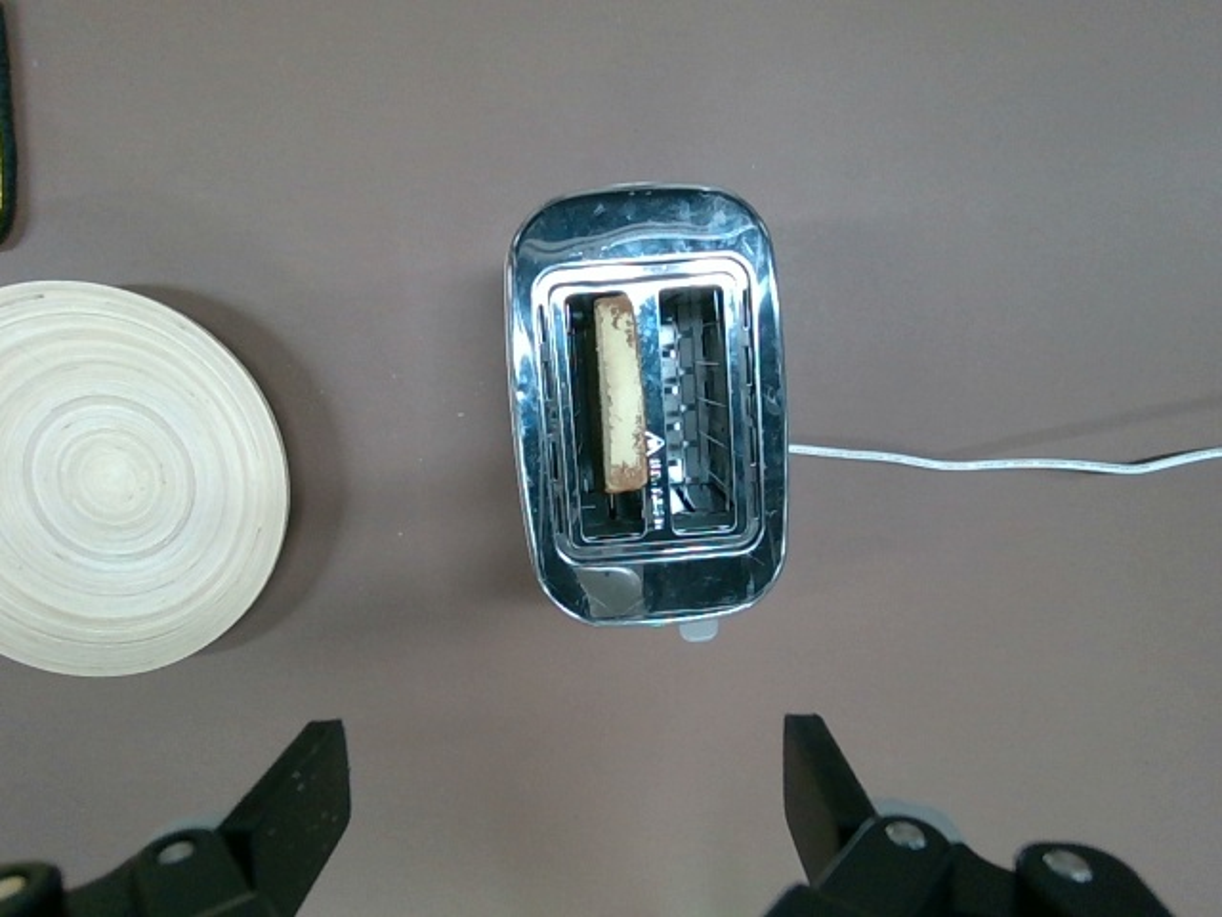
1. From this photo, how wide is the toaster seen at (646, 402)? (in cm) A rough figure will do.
~15 cm
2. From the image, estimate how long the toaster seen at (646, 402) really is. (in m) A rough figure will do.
~0.25 m
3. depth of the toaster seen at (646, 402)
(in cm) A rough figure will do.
~41 cm
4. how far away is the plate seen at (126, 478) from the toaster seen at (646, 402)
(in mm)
~443 mm
